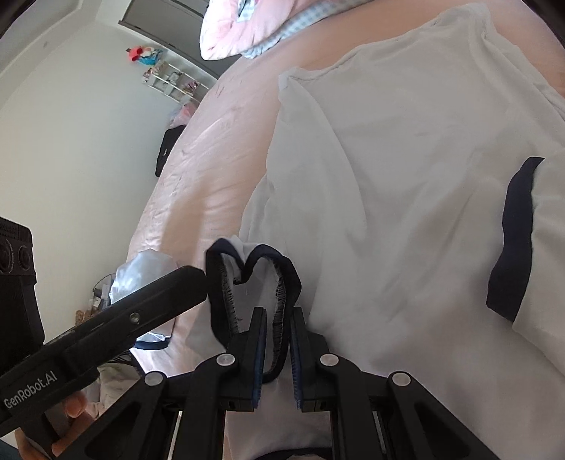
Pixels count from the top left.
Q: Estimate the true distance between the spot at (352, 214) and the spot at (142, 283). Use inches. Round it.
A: 11 in.
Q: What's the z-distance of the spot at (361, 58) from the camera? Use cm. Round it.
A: 23 cm.
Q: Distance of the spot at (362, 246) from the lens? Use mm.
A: 126 mm.
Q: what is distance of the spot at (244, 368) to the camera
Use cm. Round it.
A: 7 cm.
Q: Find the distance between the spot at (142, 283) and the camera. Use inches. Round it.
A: 10 in.
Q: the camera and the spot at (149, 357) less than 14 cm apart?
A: No.
